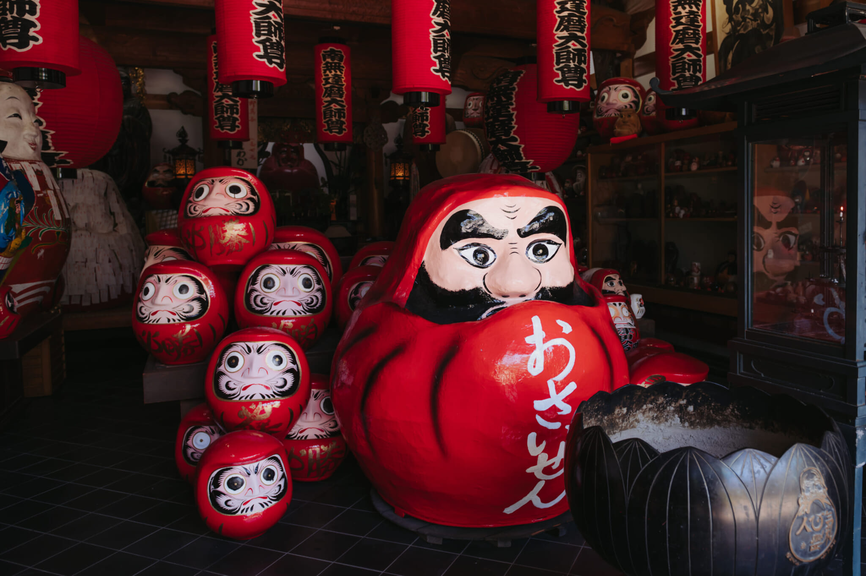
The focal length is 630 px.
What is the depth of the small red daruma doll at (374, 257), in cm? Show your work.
Endpoints: (348, 269), (393, 242)
True size ≈ 33.2 cm
Size in the image = √((393 - 348)² + (269 - 242)²) = 52 px
Depth = focal length × true size / size in the image = 630 × 33.2 / 52 = 402.2 cm
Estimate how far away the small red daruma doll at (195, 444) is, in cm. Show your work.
Endpoints: (204, 402), (190, 483)
True size ≈ 39.4 cm
Size in the image = √((204 - 190)² + (483 - 402)²) = 82 px
Depth = focal length × true size / size in the image = 630 × 39.4 / 82 = 302.7 cm
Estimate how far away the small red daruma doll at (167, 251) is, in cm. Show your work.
Endpoints: (142, 268), (191, 256)
True size ≈ 29.1 cm
Size in the image = √((191 - 142)² + (268 - 256)²) = 50 px
Depth = focal length × true size / size in the image = 630 × 29.1 / 50 = 366.7 cm
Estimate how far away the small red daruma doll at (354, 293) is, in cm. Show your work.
Endpoints: (379, 266), (339, 328)
True size ≈ 40.1 cm
Size in the image = √((379 - 339)² + (328 - 266)²) = 74 px
Depth = focal length × true size / size in the image = 630 × 40.1 / 74 = 341.4 cm
